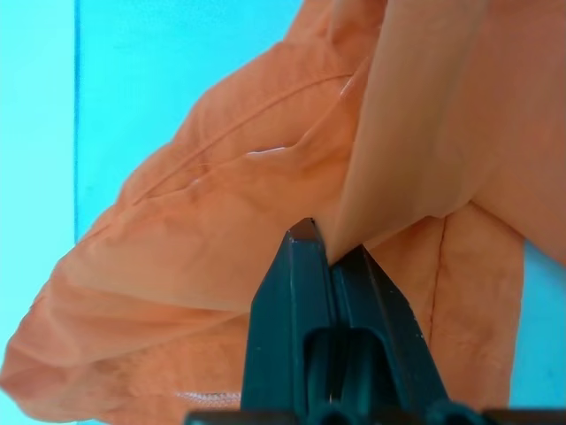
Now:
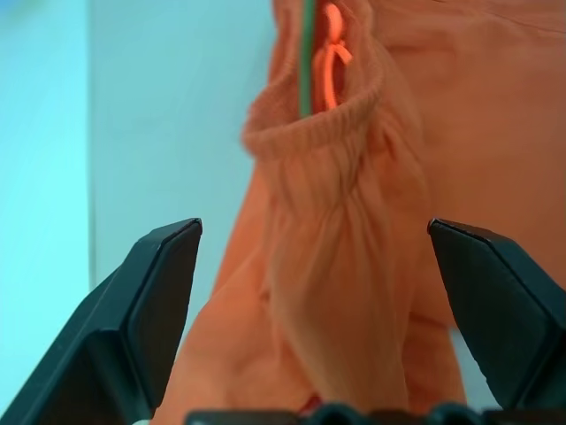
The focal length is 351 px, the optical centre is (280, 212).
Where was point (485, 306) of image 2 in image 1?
on the gripper
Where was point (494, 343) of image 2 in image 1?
on the gripper
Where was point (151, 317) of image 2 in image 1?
on the gripper
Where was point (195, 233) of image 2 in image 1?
on the gripper
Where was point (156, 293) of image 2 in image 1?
on the gripper
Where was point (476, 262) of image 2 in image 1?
on the gripper
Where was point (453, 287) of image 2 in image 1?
on the gripper
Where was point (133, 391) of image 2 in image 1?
on the gripper
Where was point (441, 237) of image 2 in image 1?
on the gripper
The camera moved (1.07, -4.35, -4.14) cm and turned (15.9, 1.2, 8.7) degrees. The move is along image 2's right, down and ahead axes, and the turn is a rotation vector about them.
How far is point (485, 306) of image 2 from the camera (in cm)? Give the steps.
Same point in image 1: it moves with the camera, so can't triangulate
Estimated depth ~ 7.9 cm
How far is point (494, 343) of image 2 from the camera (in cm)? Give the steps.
Same point in image 1: it moves with the camera, so can't triangulate
Estimated depth ~ 7.6 cm
